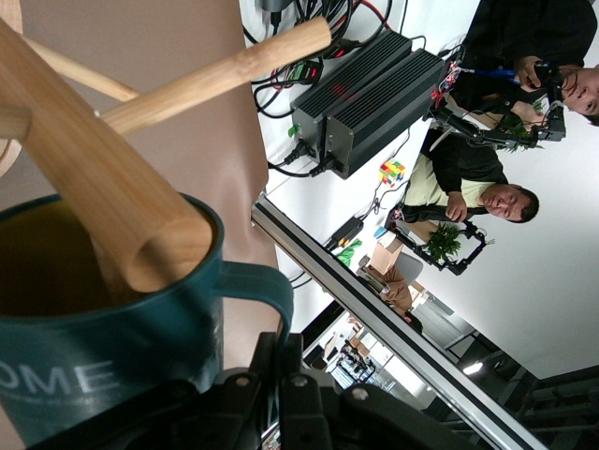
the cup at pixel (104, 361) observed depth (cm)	9.7
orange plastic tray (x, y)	Not found
